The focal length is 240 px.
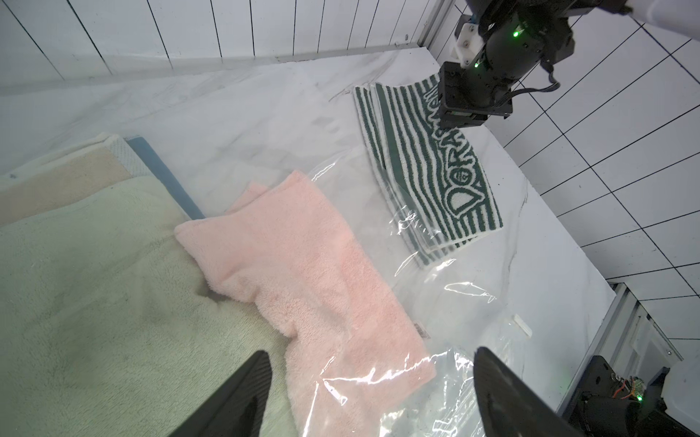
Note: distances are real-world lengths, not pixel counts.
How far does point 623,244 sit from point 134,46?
0.905m

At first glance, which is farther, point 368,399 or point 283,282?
point 368,399

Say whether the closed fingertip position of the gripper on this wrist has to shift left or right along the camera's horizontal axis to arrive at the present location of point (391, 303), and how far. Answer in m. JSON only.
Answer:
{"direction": "right", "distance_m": 0.040}

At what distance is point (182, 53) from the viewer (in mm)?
383

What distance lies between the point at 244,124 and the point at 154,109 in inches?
4.47

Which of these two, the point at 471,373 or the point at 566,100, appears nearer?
the point at 471,373

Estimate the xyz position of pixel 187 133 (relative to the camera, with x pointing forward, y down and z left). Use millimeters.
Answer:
(340, -111, 240)

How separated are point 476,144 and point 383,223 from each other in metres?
0.323

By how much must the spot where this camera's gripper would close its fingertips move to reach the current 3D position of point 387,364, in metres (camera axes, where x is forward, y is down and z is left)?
(0.206, 0.117, -0.033)

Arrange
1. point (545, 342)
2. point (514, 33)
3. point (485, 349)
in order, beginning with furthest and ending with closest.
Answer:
1. point (545, 342)
2. point (514, 33)
3. point (485, 349)

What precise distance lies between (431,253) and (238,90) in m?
0.400

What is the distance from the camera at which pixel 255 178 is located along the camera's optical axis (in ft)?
1.138

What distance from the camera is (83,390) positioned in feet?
0.627

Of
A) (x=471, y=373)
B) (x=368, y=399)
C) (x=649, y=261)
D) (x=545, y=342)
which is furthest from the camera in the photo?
(x=649, y=261)

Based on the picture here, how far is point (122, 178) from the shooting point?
0.278 m

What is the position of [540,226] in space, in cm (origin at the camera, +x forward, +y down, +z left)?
(51.8, 1.5, -37.8)

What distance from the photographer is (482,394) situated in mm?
86

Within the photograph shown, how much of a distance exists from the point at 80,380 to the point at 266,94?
390mm

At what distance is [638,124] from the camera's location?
1.365 feet

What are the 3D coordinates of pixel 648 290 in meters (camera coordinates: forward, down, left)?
(0.486, 0.134, -0.574)

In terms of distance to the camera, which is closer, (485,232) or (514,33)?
(514,33)

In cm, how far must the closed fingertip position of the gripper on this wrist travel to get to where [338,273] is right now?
21.6

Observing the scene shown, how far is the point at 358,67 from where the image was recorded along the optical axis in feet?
1.713

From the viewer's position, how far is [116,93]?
0.330 metres

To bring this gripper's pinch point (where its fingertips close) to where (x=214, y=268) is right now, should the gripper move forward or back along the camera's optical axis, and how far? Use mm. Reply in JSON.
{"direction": "forward", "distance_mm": 152}

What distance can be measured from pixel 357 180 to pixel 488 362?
34.0 centimetres

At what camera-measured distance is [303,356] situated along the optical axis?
0.238 m
